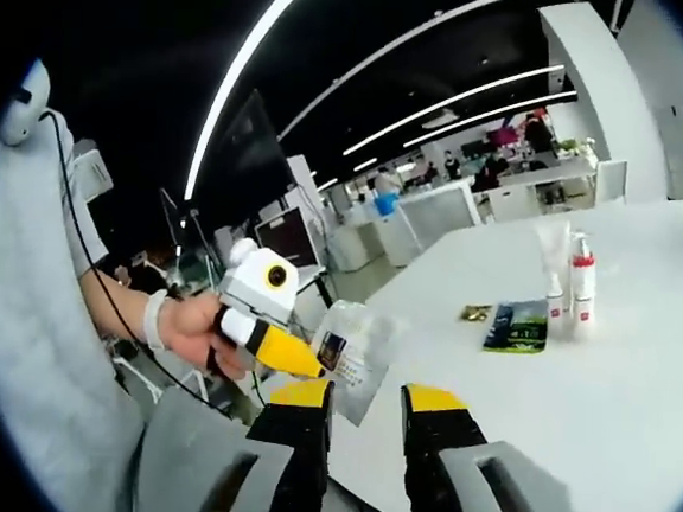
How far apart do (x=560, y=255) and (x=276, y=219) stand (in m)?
0.888

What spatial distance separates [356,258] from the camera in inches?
159.99

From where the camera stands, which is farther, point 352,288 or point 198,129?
point 352,288

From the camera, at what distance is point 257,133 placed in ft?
2.238

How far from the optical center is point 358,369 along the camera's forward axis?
0.130m

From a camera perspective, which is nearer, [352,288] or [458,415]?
[458,415]

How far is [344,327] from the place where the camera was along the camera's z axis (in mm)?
150

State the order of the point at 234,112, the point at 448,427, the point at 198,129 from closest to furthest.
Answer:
the point at 448,427 → the point at 198,129 → the point at 234,112

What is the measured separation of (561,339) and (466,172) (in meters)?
5.239

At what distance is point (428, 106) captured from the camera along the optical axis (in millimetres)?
4113

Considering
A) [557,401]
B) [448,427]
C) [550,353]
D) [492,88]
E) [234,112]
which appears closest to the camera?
[448,427]

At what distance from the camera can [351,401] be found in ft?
0.401

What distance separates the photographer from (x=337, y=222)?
14.216 ft

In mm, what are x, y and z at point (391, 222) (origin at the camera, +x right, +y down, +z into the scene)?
(611, -416, 3001)

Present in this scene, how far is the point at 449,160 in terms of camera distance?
478.0 centimetres

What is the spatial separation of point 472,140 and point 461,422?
582.1 centimetres

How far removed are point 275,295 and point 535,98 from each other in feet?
20.630

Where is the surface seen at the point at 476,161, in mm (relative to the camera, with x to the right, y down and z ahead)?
(2737, -2003, 4398)

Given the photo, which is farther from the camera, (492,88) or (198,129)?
(492,88)

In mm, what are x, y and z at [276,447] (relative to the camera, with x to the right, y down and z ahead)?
(-20, 53, 54)

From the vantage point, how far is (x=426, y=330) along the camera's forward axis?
1.627 ft

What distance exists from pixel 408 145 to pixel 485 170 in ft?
11.444

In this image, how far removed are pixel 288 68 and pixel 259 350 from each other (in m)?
3.080
